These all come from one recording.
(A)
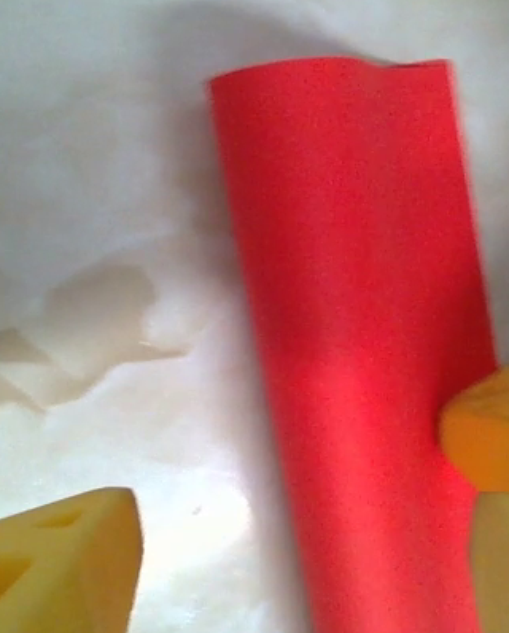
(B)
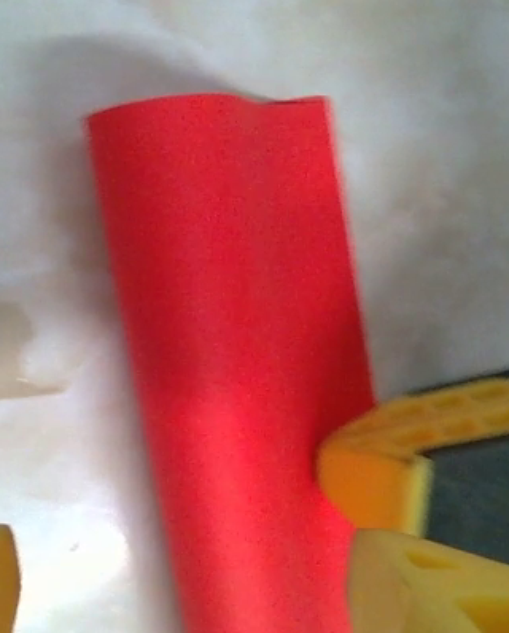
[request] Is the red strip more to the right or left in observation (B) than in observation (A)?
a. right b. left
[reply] b
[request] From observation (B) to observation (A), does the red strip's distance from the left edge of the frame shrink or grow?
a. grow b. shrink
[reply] a
